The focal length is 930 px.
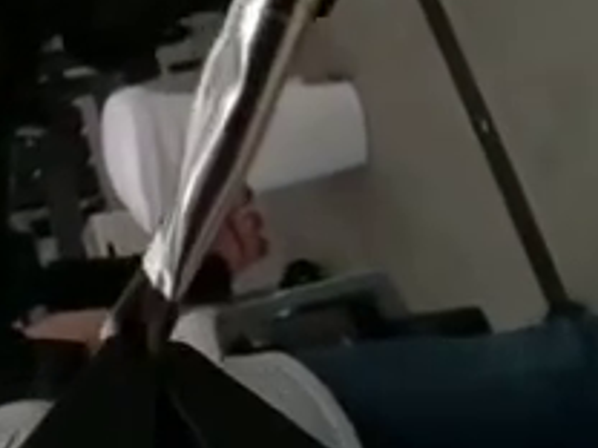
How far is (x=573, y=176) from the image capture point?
1744 millimetres

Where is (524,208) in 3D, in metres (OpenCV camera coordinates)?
(0.402, -0.030, 1.893)

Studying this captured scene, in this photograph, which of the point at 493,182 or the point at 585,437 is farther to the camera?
the point at 493,182

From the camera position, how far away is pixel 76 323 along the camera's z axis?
0.45m

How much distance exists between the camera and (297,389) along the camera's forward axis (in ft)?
2.45

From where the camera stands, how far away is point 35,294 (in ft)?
1.48

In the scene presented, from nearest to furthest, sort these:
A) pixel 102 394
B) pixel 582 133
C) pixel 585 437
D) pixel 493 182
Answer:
pixel 102 394 < pixel 585 437 < pixel 582 133 < pixel 493 182

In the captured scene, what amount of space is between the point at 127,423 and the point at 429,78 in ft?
6.71

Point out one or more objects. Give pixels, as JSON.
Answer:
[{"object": "thin paintbrush", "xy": [251, 41]}]

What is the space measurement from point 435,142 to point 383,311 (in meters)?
0.85

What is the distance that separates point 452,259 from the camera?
2172mm

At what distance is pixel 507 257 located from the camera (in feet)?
6.47

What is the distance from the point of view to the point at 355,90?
2409 mm

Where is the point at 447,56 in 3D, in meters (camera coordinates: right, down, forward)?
(0.282, -0.339, 2.000)

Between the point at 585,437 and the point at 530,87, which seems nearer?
the point at 585,437

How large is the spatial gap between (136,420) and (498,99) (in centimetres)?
185.8

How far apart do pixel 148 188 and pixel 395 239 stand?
2.042ft

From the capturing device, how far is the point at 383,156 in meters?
2.35
